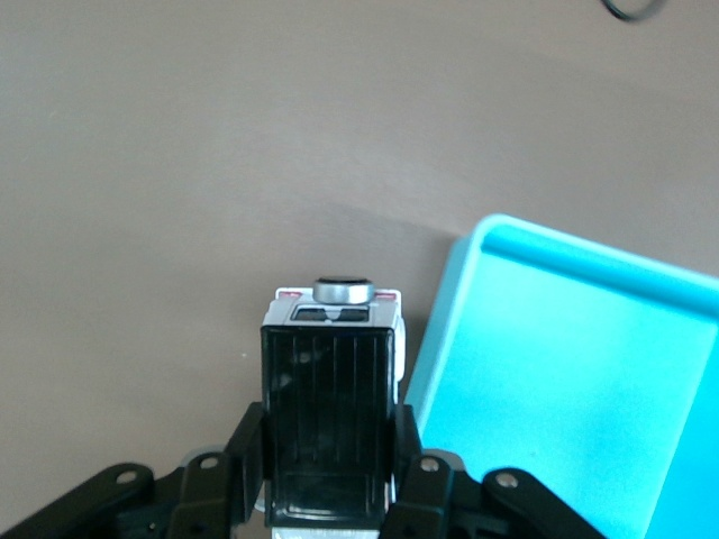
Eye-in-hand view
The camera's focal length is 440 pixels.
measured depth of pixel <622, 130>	33 cm
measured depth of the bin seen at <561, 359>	34 cm
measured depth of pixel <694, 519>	31 cm
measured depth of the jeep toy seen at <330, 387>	14 cm
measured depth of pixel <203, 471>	11 cm
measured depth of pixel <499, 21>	33 cm
